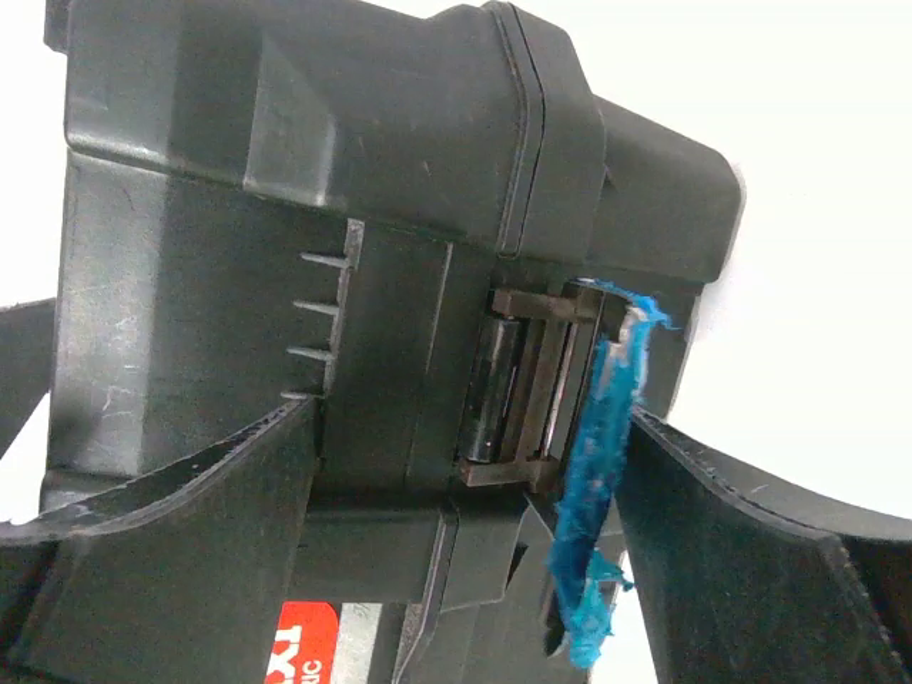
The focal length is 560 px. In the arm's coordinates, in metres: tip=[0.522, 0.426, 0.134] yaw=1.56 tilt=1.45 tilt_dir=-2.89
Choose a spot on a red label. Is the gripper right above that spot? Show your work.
Red label: pixel (302, 656)
Going straight down, the gripper lands at: (497, 414)
Offset right in the image: about -0.071 m
Offset up in the image: about -0.065 m
Image right, in the arm's axes = (cos(yaw), sin(yaw)) = (cos(1.56), sin(1.56)) = (0.011, 1.000)
Image up, in the arm's axes = (-sin(yaw), cos(yaw)) = (-1.000, 0.011)
Move = offset right * image right + offset up * image up = -0.071 * (0.011, 1.000) + (-0.065) * (-1.000, 0.011) = (0.064, -0.072) m
Target = tip + move = (0.522, 0.426) + (0.064, -0.072) = (0.586, 0.354) m
Distance to move = sqrt(0.064^2 + (-0.072)^2) = 0.096 m
Lined up (within 0.02 m)? 0.096 >= 0.02, so no
